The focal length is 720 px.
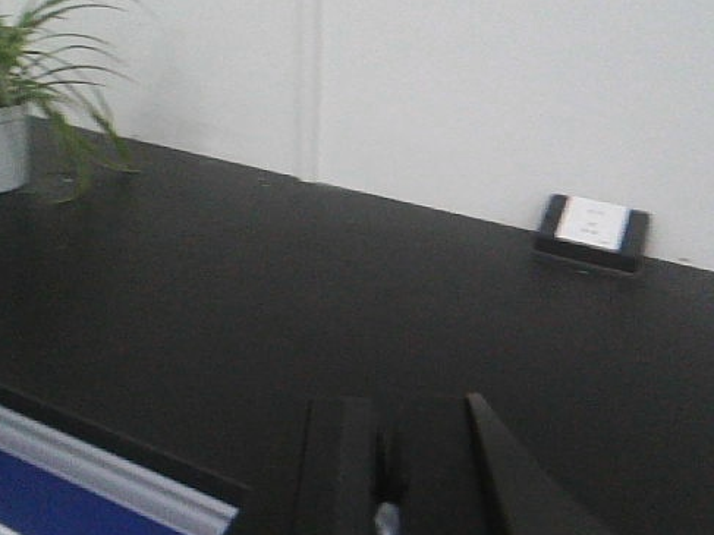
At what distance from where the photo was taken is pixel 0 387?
2.084 ft

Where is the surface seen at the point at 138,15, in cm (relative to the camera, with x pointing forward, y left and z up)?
(130.3, 38.8, 45.0)

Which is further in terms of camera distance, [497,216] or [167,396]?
[497,216]

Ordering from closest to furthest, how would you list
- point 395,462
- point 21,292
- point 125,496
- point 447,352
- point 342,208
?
point 395,462
point 125,496
point 447,352
point 21,292
point 342,208

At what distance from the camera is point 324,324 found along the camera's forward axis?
2.539ft

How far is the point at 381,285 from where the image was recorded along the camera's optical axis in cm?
87.8

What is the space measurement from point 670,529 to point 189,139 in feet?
3.511

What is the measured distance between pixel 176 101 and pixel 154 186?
0.809 feet

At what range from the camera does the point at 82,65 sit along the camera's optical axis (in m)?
1.332

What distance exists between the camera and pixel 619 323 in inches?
32.72

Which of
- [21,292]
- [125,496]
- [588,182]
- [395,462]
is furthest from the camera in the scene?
[588,182]

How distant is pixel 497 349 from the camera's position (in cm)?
75.1

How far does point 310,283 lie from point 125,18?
74.2 centimetres

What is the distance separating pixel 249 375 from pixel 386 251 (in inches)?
14.01

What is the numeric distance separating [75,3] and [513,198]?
88.3 cm

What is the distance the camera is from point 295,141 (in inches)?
48.95

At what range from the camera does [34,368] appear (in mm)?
664

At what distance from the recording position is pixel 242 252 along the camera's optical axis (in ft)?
3.072

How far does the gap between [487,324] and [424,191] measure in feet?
1.345

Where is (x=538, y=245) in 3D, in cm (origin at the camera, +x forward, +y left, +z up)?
(102.5, -26.0, 3.1)

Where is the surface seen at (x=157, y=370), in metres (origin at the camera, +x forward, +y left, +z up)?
(0.673, 0.182, -0.094)

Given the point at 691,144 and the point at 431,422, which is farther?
the point at 691,144

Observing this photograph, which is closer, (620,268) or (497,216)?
(620,268)
